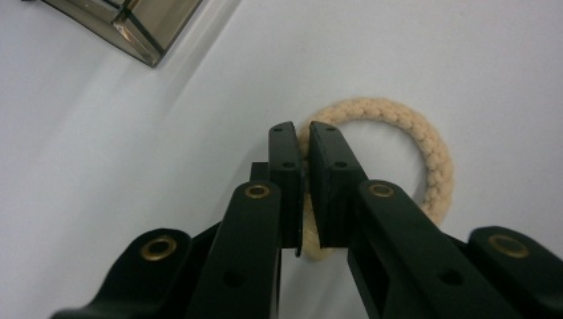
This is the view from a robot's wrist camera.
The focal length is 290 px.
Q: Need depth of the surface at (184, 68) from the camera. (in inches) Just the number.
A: 4.8
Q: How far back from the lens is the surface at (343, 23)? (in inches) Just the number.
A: 4.8
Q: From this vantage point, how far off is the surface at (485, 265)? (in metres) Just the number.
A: 0.053
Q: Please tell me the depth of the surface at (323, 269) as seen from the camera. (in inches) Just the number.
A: 4.2
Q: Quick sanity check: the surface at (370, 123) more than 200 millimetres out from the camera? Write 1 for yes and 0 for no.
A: 0
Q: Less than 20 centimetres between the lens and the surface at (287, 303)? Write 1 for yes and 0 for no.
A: 1
